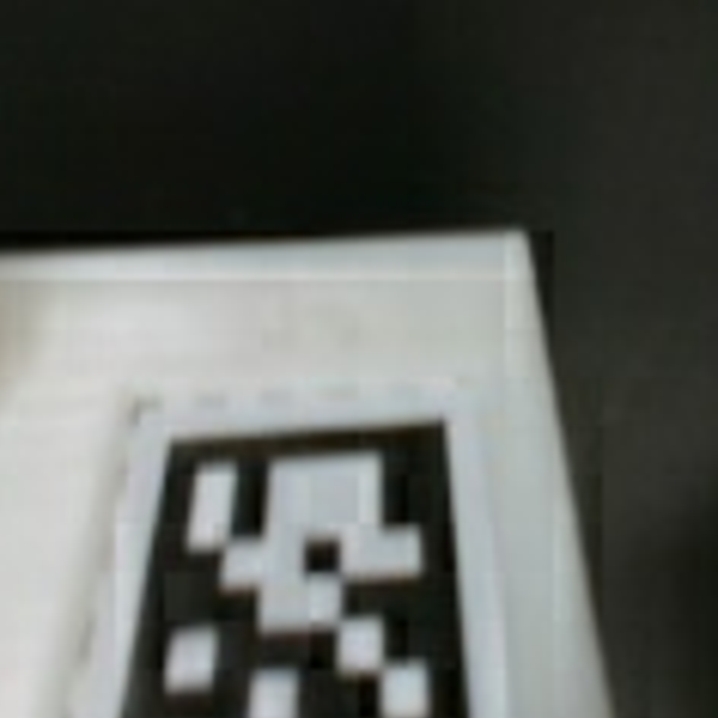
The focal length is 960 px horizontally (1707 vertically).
(1) What's the depth of point [593, 380] in this frame (m)?
Solution: 0.105
(2) Please give distance of point [593, 380] from point [45, 63]. (Unit: m)
Solution: 0.059
(3) How much distance separates the camera from point [629, 495] (m)?
Solution: 0.109
(4) From the camera, how far is point [45, 63] (m)?
Solution: 0.093
(5) What's the depth of point [672, 441] in this frame (m)?
Solution: 0.108
(6) Estimate depth: point [666, 63]. (Unit: m)
Solution: 0.096
(7) what is distance between point [666, 63] and point [629, 495]
(Unit: m)
Solution: 0.029
(8) Report the point-to-point distance between point [672, 441] and point [234, 112]. (Unit: m)
Solution: 0.053
